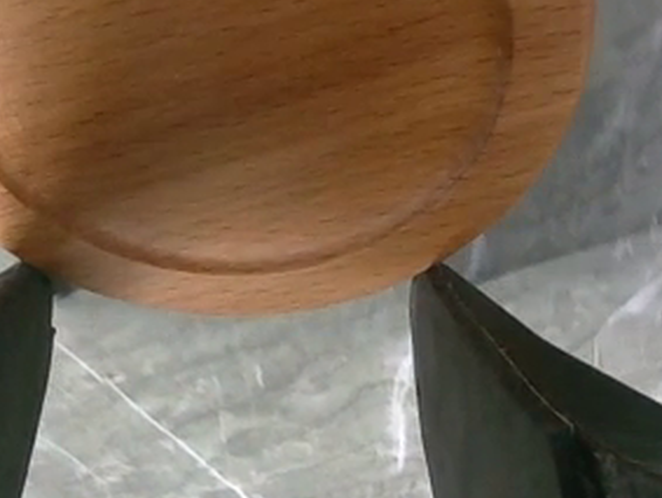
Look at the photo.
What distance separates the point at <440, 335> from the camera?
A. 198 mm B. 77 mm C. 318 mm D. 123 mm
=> D
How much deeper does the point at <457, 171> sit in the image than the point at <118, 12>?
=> 21 mm.
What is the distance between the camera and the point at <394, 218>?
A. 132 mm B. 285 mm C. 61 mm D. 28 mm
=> A
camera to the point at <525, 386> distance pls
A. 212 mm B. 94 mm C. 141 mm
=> B
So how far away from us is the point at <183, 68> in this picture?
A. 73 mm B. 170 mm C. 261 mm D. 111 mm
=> D
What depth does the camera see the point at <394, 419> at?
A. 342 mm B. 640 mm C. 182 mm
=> C
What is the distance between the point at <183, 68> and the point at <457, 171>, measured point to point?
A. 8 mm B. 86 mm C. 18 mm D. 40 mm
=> D
